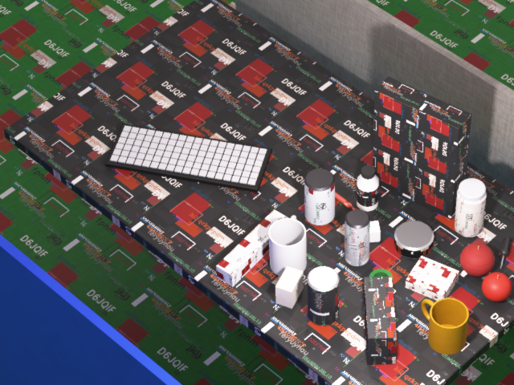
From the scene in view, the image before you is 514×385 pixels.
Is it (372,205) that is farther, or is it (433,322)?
(372,205)

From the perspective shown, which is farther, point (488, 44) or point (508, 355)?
point (488, 44)

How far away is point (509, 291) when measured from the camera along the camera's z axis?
11.513ft

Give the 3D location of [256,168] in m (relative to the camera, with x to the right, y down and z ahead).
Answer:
(-0.001, -0.055, 3.790)

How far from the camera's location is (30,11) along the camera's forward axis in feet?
16.747

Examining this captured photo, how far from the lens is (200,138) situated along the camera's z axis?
3857 millimetres

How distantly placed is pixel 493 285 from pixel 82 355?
0.874 metres

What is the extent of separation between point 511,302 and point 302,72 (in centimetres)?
82.5

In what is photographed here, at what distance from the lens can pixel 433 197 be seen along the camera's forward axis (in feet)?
12.066

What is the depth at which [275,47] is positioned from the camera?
13.368 feet

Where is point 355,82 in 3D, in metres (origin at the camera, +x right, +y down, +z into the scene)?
(0.243, -0.272, 4.152)

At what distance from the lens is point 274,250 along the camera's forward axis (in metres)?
3.549

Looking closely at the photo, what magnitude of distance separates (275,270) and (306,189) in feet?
0.615

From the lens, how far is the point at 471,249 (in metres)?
3.550

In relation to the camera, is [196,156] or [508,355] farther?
[508,355]

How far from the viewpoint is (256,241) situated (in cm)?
361.6

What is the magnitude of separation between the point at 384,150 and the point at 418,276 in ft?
0.988
